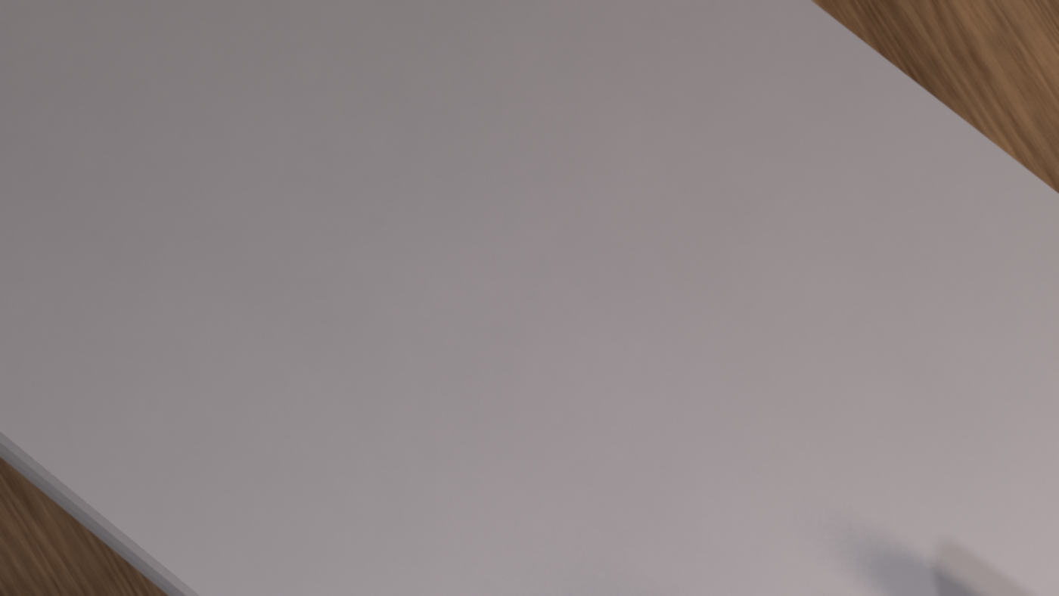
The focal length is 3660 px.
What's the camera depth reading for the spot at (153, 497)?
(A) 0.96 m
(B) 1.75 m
A
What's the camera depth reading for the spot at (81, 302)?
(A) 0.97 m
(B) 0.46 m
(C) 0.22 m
A
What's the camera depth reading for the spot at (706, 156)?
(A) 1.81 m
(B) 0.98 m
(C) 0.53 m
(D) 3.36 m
B
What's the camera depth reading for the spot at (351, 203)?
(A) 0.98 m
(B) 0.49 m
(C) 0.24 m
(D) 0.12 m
A
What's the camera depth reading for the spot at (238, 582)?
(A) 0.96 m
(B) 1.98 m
A
